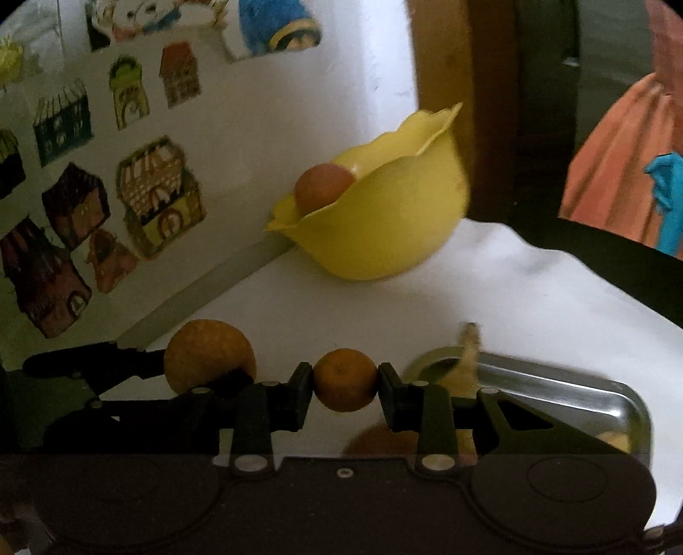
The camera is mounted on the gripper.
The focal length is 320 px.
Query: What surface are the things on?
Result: They are on a white surface, beside a pale panel decorated with pictures of little houses.
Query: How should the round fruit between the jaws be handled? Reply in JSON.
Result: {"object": "round orange fruit", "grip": "both sides, near the middle", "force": "gentle", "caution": "avoid squashing it or letting it roll"}
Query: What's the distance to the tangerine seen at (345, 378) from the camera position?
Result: 0.13 m or so.
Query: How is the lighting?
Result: The scene is rather dim, with the foreground in shadow and a brighter patch near the top center.
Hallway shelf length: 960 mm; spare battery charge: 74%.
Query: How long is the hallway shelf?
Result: The hallway shelf is 960 mm long.
